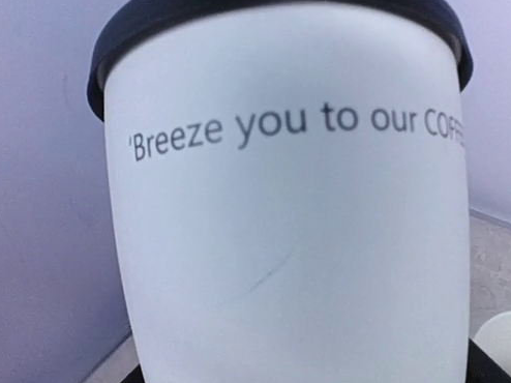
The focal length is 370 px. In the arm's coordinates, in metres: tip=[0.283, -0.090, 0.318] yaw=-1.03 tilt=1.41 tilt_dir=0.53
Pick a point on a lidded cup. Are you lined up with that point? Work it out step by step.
Lidded cup: pixel (288, 244)
Spot straight below the gripper: (313, 343)
Gap right in the image ≈ -0.007 m
Gap up in the image ≈ -0.013 m (measured in the arm's xy plane; from this camera angle, the point appears above the landing spot)
Image right, in the arm's axes = (cos(yaw), sin(yaw)) = (cos(-1.03), sin(-1.03)) = (0.515, -0.857)
Image up, in the arm's axes = (-sin(yaw), cos(yaw)) = (0.857, 0.515)
Move = gap right × image right + gap up × image up = -0.007 × (0.515, -0.857) + (-0.013) × (0.857, 0.515) = (-0.015, -0.001) m
Target = tip + move = (0.283, -0.090) + (-0.015, -0.001) = (0.268, -0.091) m
Length of the move = √((-0.015)² + (-0.001)²) = 0.015 m
Lined up (within 0.02 m)? 0.015 < 0.02, so yes
